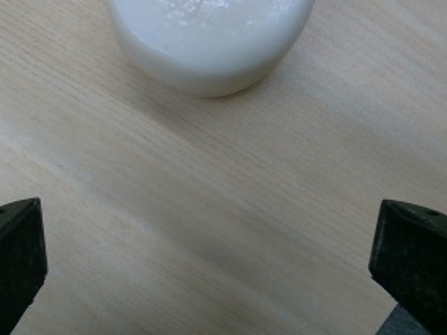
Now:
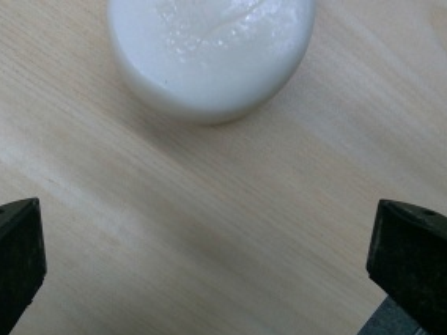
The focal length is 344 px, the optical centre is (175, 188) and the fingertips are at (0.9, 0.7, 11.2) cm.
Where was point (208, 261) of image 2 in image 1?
[223, 243]
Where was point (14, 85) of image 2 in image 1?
[22, 73]
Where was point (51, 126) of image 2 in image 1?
[58, 111]
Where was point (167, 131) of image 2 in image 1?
[174, 108]
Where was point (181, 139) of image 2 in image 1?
[189, 115]
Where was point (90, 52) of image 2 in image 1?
[94, 34]
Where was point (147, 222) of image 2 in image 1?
[158, 204]
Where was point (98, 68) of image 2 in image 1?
[103, 50]
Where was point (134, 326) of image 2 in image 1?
[149, 313]
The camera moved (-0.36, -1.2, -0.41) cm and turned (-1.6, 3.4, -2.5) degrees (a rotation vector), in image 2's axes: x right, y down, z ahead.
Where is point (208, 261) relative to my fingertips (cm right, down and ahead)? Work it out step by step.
Same point in image 1: (223, 243)
Lens distortion: small
Corrected for the turn = (223, 243) rotated by (1.6, -3.4, 2.5) degrees = (200, 234)
Disparity in y = 234 - 261 = -27 px
Pixels from centre = 234 - 188 = 46 px
Depth = (focal length · move down - pixels from centre · move ahead) / disparity = (344 · (-1.2) - 46 · (-0.41)) / (-27) = (-412.8 - (-18.86)) / (-27) = -393.94 / (-27) = 14.6 cm
Right of the camera = (x - centre x) · depth / focal length = (208 - 175) · 14.6 / 344 = 1.4 cm
Down from the camera = (y - centre y) · depth / focal length = (261 - 188) · 14.6 / 344 = 3.1 cm
Offset = (right, down, depth) - fingertips = (1.4, 3.1, 14.6) - (0.9, 0.7, 11.2) = (0.5, 2.4, 3.4) cm
Would the fingertips close on that exact spot? no
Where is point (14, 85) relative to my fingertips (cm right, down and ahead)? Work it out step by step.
Same point in image 1: (22, 73)
Lens distortion: small
Corrected for the turn = (22, 73) rotated by (1.6, -3.4, 2.5) degrees = (1, 51)
Disparity in y = 51 - 85 = -34 px
Pixels from centre = 51 - 188 = -137 px
Depth = (focal length · move down - pixels from centre · move ahead) / disparity = (344 · (-1.2) - (-137) · (-0.41)) / (-34) = (-412.8 - 56.17) / (-34) = -468.97 / (-34) = 13.8 cm
Right of the camera = (x - centre x) · depth / focal length = (14 - 175) · 13.8 / 344 = -6.5 cm
Down from the camera = (y - centre y) · depth / focal length = (85 - 188) · 13.8 / 344 = -4.1 cm
Offset = (right, down, depth) - fingertips = (-6.5, -4.1, 13.8) - (0.9, 0.7, 11.2) = (-7.4, -4.8, 2.6) cm
Would the fingertips close on that exact spot? no
